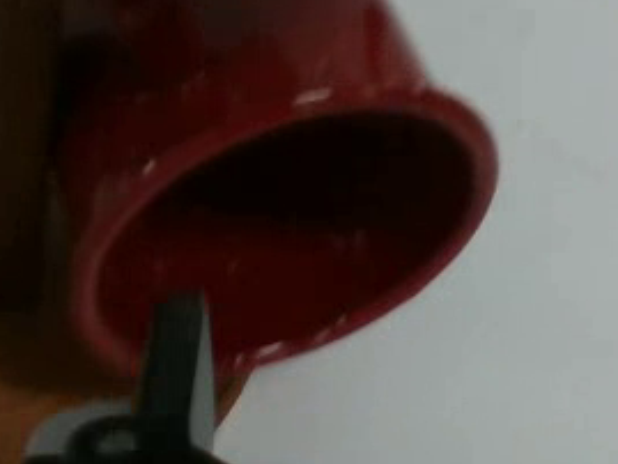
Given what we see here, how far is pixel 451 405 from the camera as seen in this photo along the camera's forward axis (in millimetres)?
389

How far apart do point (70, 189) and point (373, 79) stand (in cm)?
7.0

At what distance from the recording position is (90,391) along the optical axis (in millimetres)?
352

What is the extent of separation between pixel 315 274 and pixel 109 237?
0.078 m

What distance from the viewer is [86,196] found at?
28.1 cm

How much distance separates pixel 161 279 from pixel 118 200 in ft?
0.211

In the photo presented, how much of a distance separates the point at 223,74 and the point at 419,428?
0.497 ft

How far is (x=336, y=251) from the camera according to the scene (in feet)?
1.128

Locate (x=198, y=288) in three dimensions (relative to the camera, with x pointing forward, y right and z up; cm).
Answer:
(33.6, -2.7, -1.4)

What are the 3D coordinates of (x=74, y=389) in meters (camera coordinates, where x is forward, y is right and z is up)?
(0.352, -0.059, -0.040)

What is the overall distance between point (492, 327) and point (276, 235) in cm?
8.7

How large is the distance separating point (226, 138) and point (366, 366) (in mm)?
143

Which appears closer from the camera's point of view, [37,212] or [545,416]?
[37,212]

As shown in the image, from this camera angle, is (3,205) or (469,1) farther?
(469,1)

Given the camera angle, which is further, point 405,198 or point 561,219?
point 561,219

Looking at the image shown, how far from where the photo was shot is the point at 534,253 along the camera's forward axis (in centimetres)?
41.9

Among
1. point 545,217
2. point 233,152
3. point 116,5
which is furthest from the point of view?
point 545,217

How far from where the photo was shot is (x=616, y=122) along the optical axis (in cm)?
45.1

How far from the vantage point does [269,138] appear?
358 mm

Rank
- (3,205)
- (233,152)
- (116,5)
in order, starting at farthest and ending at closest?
(233,152)
(3,205)
(116,5)

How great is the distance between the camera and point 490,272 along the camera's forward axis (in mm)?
413

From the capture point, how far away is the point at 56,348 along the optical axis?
14.02 inches

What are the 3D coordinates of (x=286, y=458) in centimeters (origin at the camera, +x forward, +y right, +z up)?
(37.1, -0.6, -6.0)
